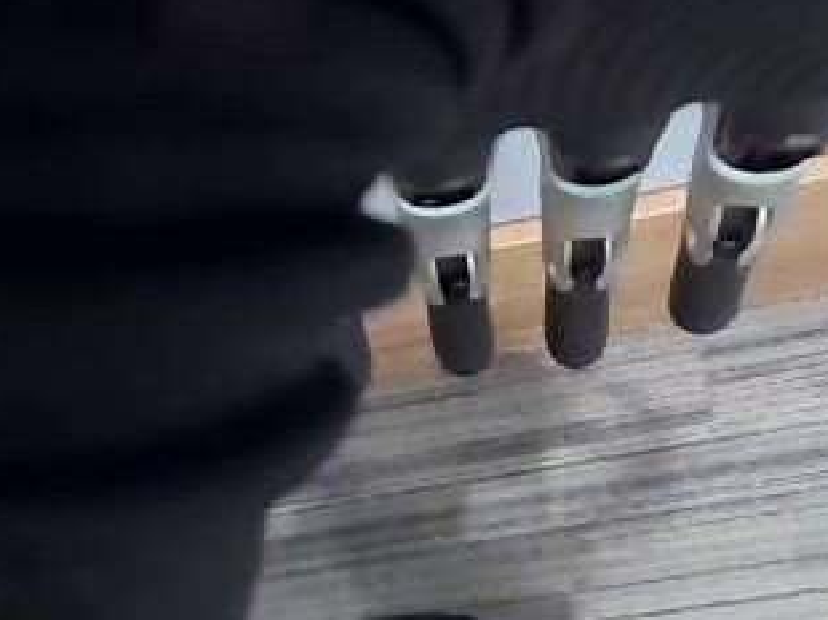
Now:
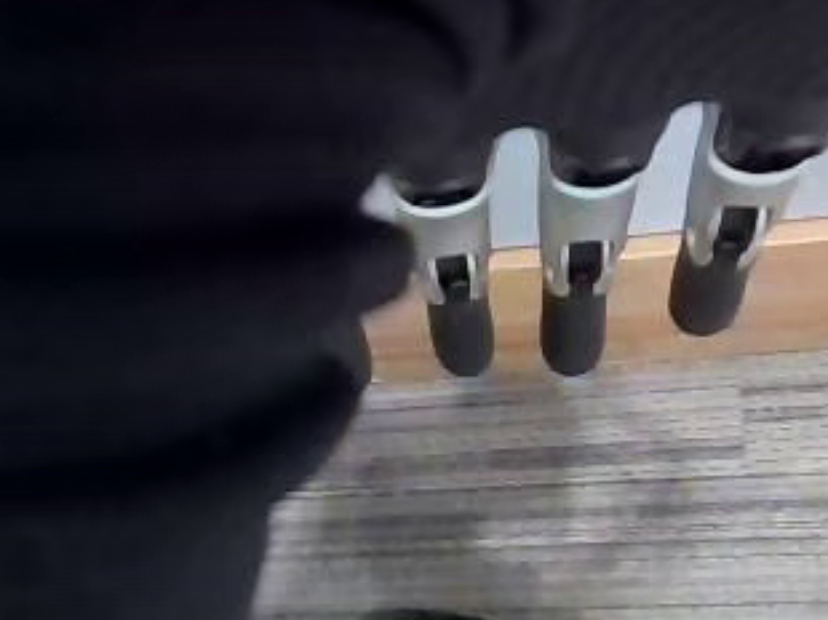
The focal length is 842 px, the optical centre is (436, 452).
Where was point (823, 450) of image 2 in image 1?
[790, 403]
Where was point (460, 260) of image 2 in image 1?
on the gripper
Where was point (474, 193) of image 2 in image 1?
on the gripper
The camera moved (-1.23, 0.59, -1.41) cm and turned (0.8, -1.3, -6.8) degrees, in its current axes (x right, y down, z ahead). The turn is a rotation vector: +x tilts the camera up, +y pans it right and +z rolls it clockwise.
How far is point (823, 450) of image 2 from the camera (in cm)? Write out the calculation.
Same point in image 1: (790, 403)
Lens distortion: small
Without the rotation = (790, 403) rotated by (-0.8, 1.3, 6.8) degrees = (815, 458)
Shift in x = 815 - 823 = -8 px, too small to triangulate
Depth by eye: about 59.3 cm
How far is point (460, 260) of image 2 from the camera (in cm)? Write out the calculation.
Same point in image 1: it moves with the camera, so can't triangulate
Depth by eye: about 15.1 cm
